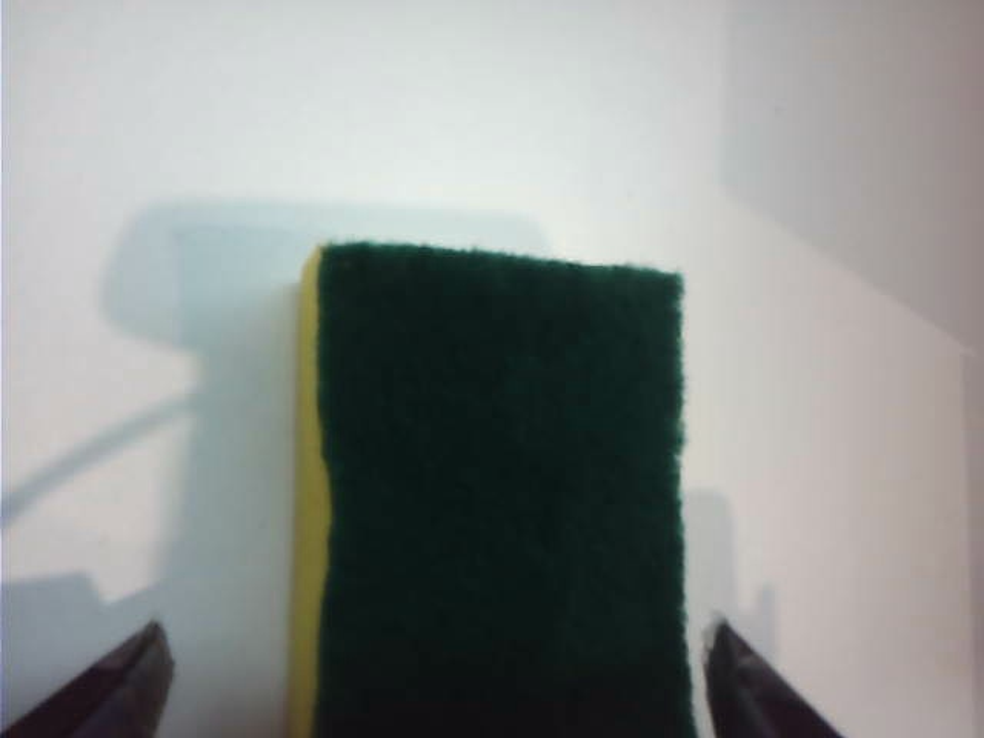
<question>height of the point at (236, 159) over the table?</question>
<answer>Roughly 0 mm.</answer>
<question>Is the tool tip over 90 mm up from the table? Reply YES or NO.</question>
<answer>NO.</answer>
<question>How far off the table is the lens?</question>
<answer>Roughly 136 mm.</answer>
